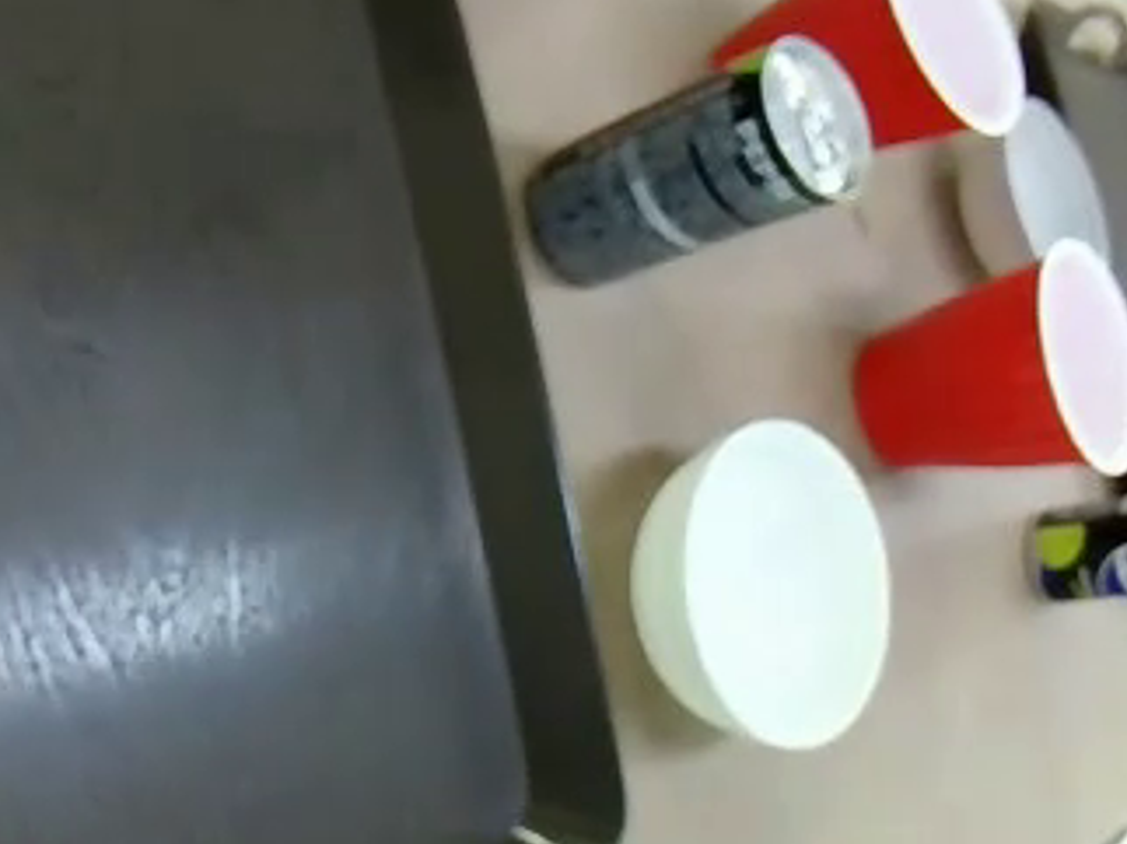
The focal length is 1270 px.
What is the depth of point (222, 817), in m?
0.350
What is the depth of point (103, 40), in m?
0.340
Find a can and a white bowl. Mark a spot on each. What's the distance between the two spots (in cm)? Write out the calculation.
Can: at (768, 141), depth ≈ 34.4 cm
White bowl: at (757, 569), depth ≈ 42.6 cm
Offset across the image ≈ 12.4 cm
Depth offset = 42.6 - 34.4 = 8.2 cm
Straight-line distance = √(offset across the image² + depth offset²) = √(12.4² + 8.2²) = 14.9 cm
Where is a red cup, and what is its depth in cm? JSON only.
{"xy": [1016, 376], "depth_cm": 42.7}
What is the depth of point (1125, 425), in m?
0.434
